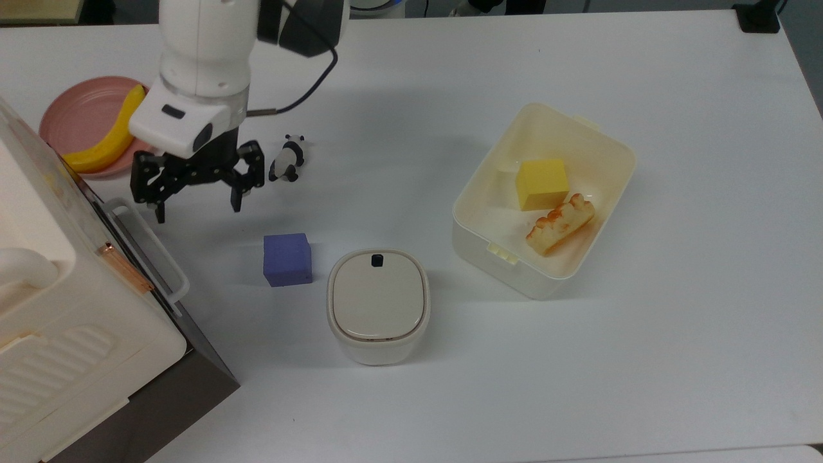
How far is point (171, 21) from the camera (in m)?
0.501
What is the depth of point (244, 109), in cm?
60.2
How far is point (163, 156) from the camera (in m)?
0.646
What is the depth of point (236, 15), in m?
0.502
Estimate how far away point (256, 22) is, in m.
0.537
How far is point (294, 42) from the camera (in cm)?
60.2
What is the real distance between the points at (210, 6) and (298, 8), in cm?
10.9
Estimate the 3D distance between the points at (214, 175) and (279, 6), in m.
0.212
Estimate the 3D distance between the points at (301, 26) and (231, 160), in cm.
18.5
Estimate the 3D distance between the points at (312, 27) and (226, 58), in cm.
10.2
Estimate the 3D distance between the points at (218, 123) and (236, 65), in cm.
6.2
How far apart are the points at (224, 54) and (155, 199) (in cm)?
23.0
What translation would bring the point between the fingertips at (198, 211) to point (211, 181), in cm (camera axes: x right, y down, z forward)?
3.3, -3.4, -4.6
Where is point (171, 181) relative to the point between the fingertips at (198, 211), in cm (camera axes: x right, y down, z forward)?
-0.9, -3.4, -5.9
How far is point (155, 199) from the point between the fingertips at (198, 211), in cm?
7.1
